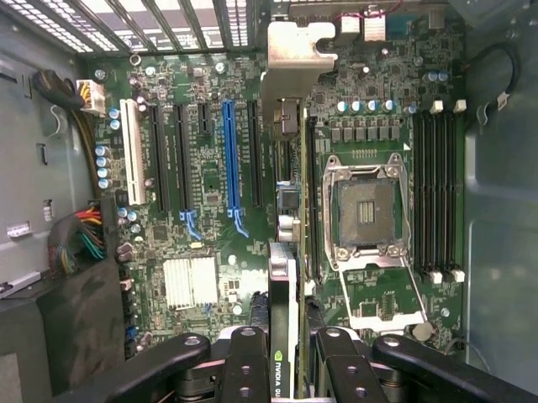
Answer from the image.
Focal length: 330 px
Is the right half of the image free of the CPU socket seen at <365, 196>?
No.
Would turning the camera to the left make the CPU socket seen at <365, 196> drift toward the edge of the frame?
Yes.
